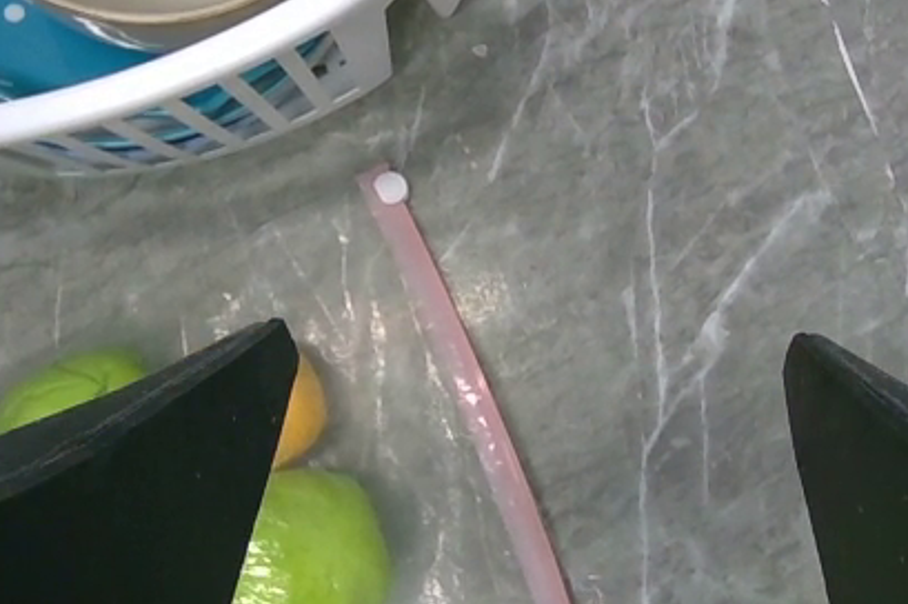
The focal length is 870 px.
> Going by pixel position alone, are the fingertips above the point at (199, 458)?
Yes.
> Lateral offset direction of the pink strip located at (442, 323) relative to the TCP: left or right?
From what I can see, left.
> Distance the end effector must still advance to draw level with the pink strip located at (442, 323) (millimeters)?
Roughly 153 millimeters.
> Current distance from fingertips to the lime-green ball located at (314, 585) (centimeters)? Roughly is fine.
Around 23 centimeters to the lime-green ball located at (314, 585).
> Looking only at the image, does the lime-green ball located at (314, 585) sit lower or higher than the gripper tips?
In the image, the lime-green ball located at (314, 585) appears lower than the gripper tips.
